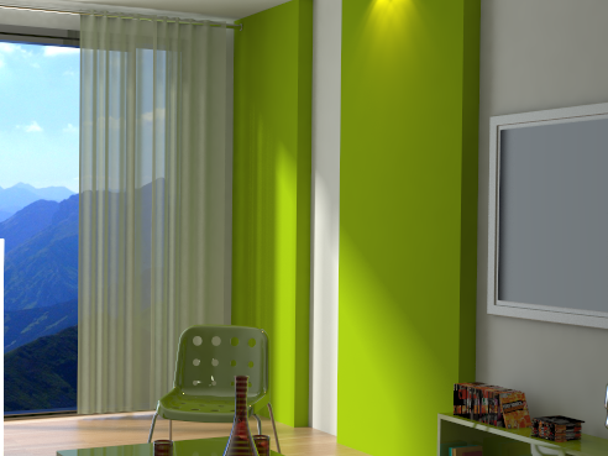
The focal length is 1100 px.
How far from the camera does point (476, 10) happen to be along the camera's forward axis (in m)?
5.39

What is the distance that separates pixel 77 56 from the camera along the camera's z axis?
42.0 feet

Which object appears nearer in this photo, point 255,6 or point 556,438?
point 556,438

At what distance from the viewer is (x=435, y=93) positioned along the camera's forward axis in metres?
5.53

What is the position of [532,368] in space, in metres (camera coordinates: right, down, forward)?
(1.03, 0.64, 5.07)

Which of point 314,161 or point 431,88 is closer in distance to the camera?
point 431,88

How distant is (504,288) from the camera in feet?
17.0

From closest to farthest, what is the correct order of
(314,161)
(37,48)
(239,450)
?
(239,450) < (314,161) < (37,48)

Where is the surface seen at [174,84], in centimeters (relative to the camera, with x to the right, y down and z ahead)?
(-85, -94, 714)

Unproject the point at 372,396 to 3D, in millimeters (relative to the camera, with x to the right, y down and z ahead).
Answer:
(370, 915, 6006)

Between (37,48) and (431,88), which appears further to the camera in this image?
(37,48)

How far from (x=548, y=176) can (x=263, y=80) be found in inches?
105

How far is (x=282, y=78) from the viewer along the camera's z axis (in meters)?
6.91

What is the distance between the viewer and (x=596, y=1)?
187 inches

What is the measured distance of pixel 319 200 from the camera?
22.0 ft

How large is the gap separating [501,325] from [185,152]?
2.76 metres

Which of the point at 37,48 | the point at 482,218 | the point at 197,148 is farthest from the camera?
the point at 37,48

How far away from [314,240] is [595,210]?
2358 millimetres

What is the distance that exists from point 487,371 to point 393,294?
2.39ft

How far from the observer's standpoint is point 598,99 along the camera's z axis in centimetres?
473

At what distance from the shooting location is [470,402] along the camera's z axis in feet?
16.6

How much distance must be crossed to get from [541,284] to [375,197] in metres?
1.30

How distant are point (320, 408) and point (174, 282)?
1.29 meters
